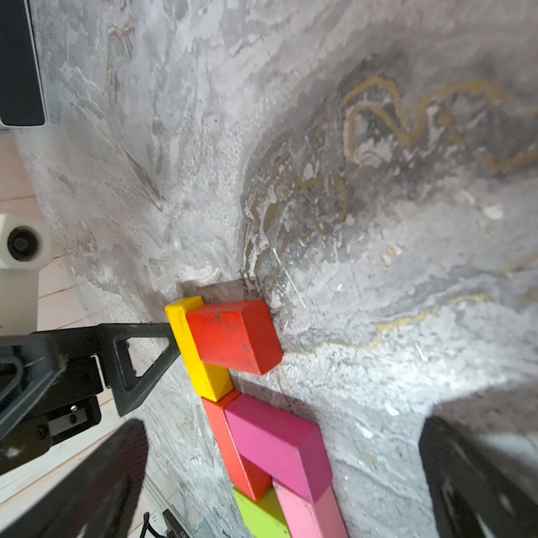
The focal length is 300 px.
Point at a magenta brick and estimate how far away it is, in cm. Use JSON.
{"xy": [280, 441], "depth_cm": 13.9}
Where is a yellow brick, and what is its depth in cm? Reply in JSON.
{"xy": [211, 379], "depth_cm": 18.1}
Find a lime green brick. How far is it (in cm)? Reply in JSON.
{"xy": [262, 514], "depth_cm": 18.5}
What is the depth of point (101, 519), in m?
0.078
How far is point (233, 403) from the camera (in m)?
0.177
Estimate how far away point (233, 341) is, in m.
0.141
